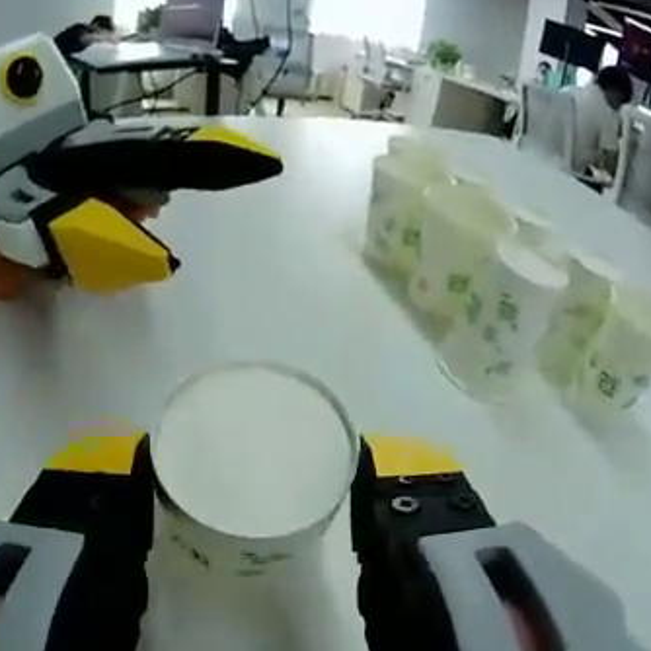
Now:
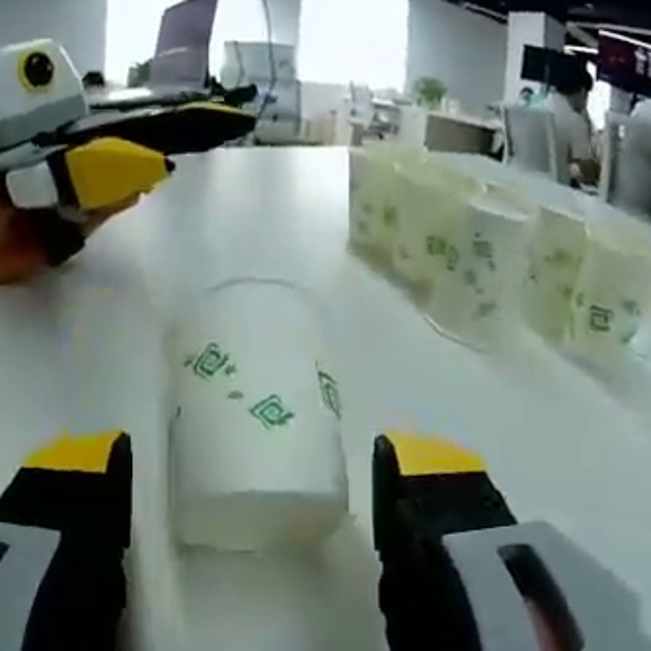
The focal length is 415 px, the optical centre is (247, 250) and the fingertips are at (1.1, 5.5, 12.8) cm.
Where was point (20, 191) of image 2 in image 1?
[5, 243]
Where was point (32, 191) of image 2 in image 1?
[17, 247]
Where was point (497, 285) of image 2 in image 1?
[517, 344]
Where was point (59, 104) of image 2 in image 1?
[49, 116]
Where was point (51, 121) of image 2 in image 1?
[41, 139]
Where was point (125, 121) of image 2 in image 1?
[125, 141]
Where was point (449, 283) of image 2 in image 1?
[467, 330]
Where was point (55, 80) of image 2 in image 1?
[44, 89]
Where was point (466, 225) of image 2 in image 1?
[495, 280]
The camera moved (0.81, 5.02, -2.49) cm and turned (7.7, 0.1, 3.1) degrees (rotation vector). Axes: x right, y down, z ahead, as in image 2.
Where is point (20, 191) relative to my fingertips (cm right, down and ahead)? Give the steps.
Same point in image 1: (5, 243)
Lens distortion: large, but it mostly cancels out here
Without the rotation = (5, 243) rotated by (-7.7, -0.1, -3.1) degrees = (3, 312)
Disparity in y = 312 - 191 = 121 px
Pixels from centre = 312 - 250 = 62 px
Depth = (focal length · move down - pixels from centre · move ahead) / disparity = (415 · 5.02 - 62 · (-2.49)) / 121 = (2083.3 - (-154.38)) / 121 = 2237.68 / 121 = 18.5 cm
Right of the camera ≈ -11.5 cm
Down from the camera ≈ -2.9 cm
Offset = (right, down, depth) - fingertips = (-11.5, -2.9, 18.5) - (1.1, 5.5, 12.8) = (-12.6, -8.4, 5.7) cm
If I closed now, would that point be between the fingertips? no
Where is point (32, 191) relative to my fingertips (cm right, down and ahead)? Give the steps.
Same point in image 1: (17, 247)
Lens distortion: large, but it mostly cancels out here
Without the rotation = (17, 247) rotated by (-7.7, -0.1, -3.1) degrees = (15, 316)
Disparity in y = 316 - 191 = 125 px
Pixels from centre = 316 - 250 = 66 px
Depth = (focal length · move down - pixels from centre · move ahead) / disparity = (415 · 5.02 - 66 · (-2.49)) / 125 = (2083.3 - (-164.34)) / 125 = 2247.64 / 125 = 18.0 cm
Right of the camera ≈ -10.5 cm
Down from the camera ≈ -2.8 cm
Offset = (right, down, depth) - fingertips = (-10.5, -2.8, 18.0) - (1.1, 5.5, 12.8) = (-11.6, -8.3, 5.2) cm
If I closed now, would that point be between the fingertips? no
